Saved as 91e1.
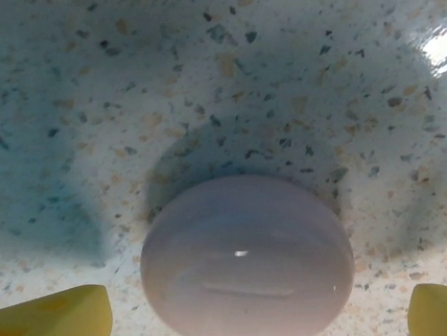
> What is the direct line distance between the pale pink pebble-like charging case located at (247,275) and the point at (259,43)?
Roughly 4.8 centimetres
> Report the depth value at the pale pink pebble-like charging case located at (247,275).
Roughly 8.1 centimetres
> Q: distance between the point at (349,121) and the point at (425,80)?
Roughly 1.7 centimetres
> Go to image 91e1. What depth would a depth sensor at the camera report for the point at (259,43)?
Roughly 7.1 centimetres
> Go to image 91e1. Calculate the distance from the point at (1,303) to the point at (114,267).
Roughly 4.2 centimetres
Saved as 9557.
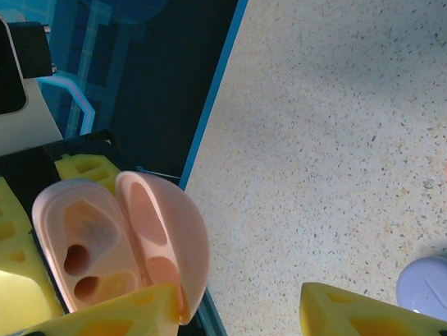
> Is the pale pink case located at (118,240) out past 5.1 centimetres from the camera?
Yes
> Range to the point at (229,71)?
Roughly 58.3 centimetres
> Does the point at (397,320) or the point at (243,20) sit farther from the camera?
The point at (243,20)
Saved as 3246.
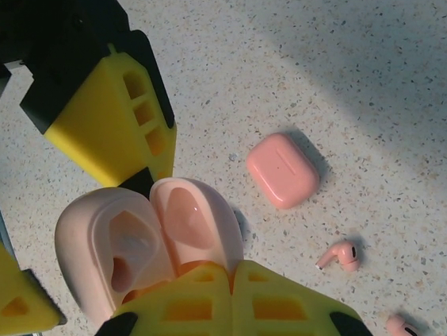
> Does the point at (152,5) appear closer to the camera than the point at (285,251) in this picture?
No
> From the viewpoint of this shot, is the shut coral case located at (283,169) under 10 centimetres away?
No
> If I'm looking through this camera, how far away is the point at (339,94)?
Roughly 25.7 centimetres
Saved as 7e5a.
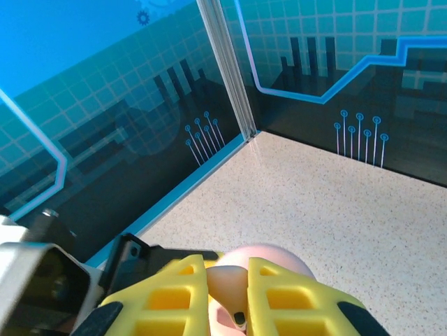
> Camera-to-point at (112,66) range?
Roughly 61.1 centimetres
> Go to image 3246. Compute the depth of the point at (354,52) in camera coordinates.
Roughly 25.9 centimetres
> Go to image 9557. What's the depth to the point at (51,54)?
Roughly 57.9 centimetres
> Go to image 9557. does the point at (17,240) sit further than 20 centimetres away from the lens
No
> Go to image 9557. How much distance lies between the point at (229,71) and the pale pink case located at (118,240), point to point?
Roughly 52.6 centimetres
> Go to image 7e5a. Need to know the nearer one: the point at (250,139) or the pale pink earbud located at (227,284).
The pale pink earbud located at (227,284)
